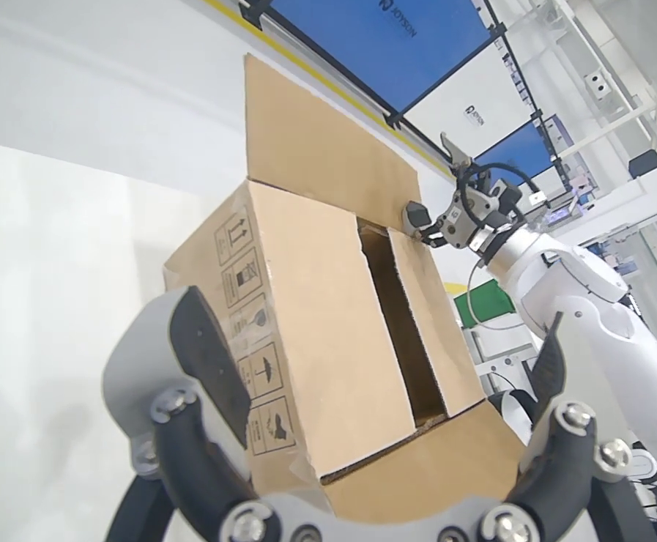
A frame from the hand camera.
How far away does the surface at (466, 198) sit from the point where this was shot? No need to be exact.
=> Approximately 0.40 m.
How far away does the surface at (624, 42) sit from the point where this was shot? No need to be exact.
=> Approximately 4.55 m.
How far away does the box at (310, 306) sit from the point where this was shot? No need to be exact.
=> Approximately 0.28 m.
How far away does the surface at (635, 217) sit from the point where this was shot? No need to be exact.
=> Approximately 4.31 m.
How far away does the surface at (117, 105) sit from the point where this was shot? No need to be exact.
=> Approximately 1.27 m.
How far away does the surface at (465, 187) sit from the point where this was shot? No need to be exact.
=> Approximately 0.40 m.
